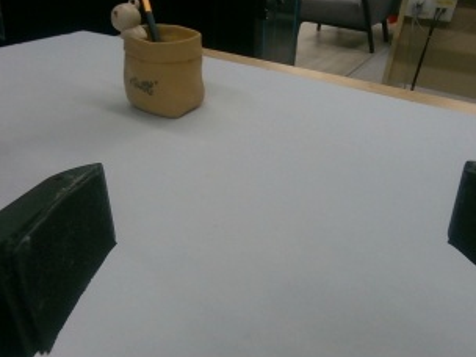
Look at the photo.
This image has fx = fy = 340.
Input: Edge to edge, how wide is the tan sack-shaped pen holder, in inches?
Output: My estimate is 3.1 inches.
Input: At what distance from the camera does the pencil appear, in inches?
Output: Roughly 14.0 inches from the viewpoint.
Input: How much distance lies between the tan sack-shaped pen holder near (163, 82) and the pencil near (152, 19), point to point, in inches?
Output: 3.1 inches
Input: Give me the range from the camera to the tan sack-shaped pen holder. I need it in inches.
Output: I'd say 13.1 inches.
